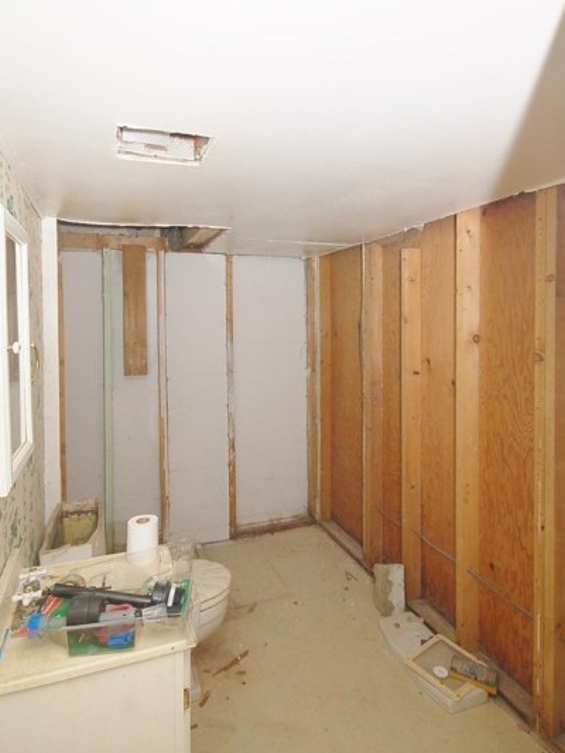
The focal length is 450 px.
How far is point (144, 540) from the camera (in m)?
1.433
